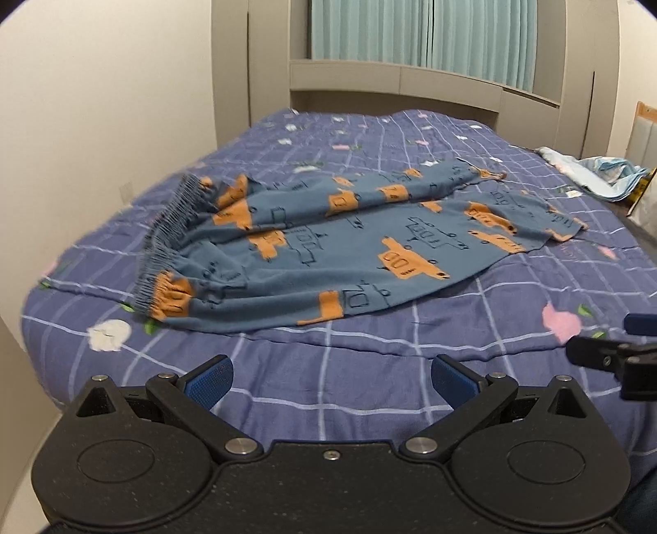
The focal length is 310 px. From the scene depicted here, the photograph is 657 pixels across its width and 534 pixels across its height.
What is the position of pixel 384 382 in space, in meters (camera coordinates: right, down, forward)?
(0.034, 0.065, 0.195)

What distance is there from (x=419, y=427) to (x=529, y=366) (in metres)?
0.098

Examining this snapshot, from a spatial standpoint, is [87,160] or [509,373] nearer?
[509,373]

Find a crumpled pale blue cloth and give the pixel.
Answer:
[596, 172]

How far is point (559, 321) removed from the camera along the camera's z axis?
21.0cm

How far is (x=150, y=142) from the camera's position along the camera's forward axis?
4.109 feet

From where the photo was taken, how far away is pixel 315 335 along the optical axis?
0.224m

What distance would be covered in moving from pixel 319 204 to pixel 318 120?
94.5 centimetres

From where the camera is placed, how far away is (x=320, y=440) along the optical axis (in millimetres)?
163

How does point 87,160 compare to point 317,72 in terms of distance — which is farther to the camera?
point 317,72

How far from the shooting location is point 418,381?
0.194 metres

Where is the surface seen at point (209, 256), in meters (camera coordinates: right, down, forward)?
(-0.124, -0.028, 0.290)

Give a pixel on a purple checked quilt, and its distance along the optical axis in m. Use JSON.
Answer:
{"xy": [411, 369], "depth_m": 0.203}

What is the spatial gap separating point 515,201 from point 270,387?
1.495 ft

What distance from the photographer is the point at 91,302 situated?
0.238 m

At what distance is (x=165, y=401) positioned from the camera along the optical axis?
0.243ft

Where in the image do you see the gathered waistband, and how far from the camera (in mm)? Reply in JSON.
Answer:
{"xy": [172, 230], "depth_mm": 297}

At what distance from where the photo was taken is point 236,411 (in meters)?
0.172

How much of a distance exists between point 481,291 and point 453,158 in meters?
0.491

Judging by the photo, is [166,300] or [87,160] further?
[87,160]

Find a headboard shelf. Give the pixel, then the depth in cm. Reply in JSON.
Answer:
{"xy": [393, 78], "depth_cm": 154.7}
